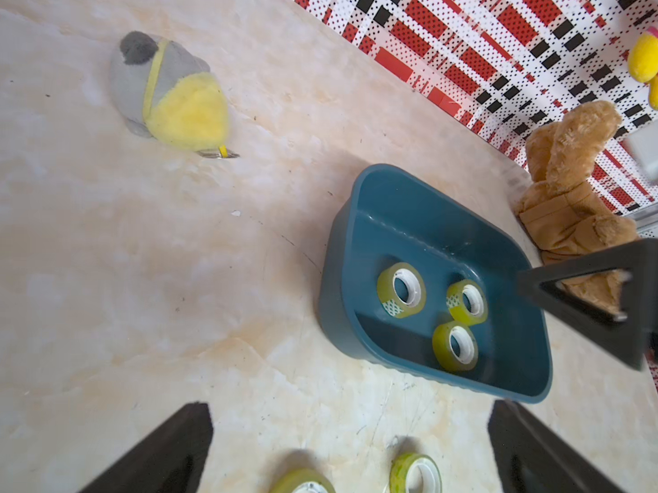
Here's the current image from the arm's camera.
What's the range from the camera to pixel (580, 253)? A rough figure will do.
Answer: ~43 centimetres
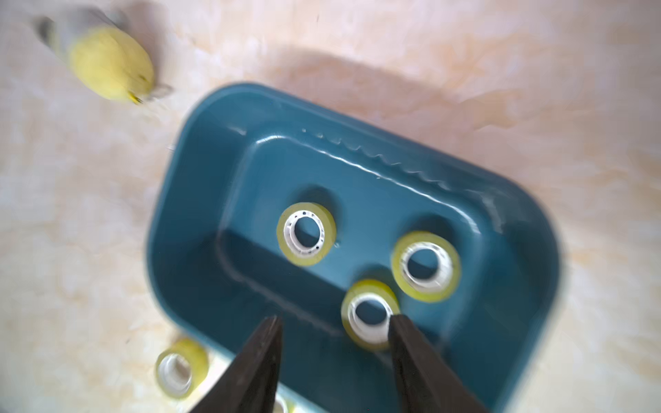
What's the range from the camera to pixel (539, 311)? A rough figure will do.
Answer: ~12 centimetres
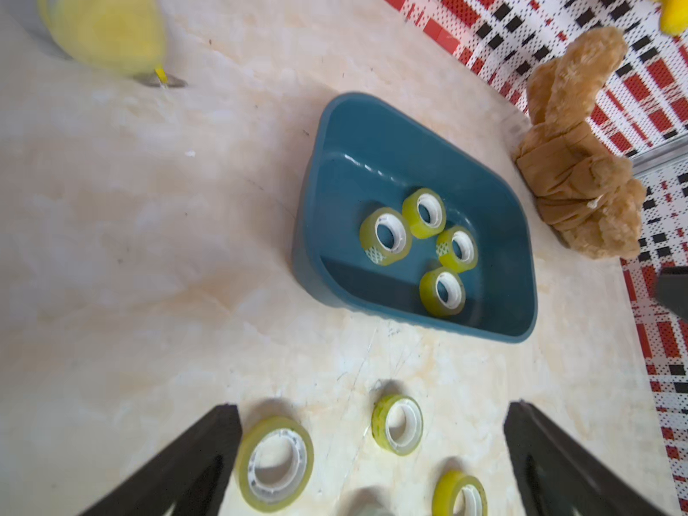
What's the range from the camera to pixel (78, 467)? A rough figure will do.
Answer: ~16 centimetres
